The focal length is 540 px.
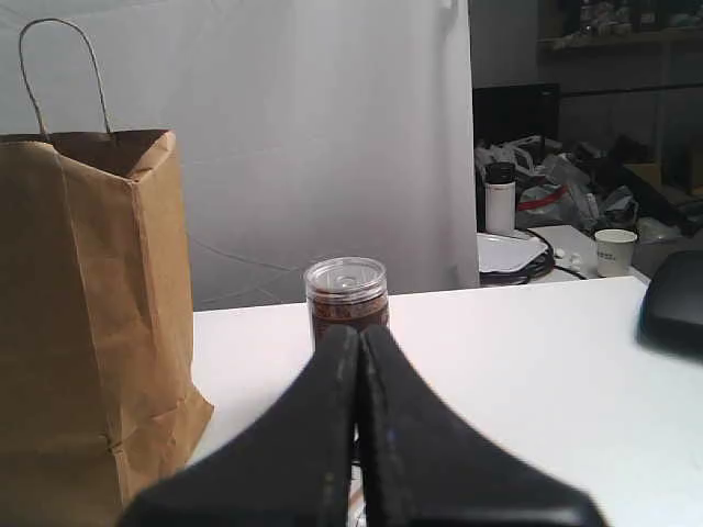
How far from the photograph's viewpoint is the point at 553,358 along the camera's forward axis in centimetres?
57.2

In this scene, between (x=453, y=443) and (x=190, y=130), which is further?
(x=190, y=130)

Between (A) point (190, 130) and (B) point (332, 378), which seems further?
(A) point (190, 130)

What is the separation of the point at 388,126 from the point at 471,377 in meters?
0.531

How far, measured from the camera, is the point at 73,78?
911 mm

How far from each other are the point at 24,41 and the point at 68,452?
0.766 meters

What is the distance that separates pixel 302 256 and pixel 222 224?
159 millimetres

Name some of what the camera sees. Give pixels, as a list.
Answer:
- side desk (571, 236)

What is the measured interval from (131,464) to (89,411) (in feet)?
0.172

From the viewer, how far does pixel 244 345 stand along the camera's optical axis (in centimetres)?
63.6

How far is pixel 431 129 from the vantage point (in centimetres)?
94.9

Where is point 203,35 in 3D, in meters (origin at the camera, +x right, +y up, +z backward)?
(-0.245, 0.341, -0.907)

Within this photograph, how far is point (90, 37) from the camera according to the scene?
89.7 centimetres

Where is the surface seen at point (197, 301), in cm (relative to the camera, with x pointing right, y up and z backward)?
(-29.3, -11.6, -103.4)

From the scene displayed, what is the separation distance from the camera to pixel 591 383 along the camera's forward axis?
526 millimetres

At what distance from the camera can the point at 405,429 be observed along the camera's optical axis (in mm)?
74

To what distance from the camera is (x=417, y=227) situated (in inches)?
39.68

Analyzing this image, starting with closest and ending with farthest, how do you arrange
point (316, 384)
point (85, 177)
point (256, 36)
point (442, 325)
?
point (316, 384) < point (85, 177) < point (442, 325) < point (256, 36)
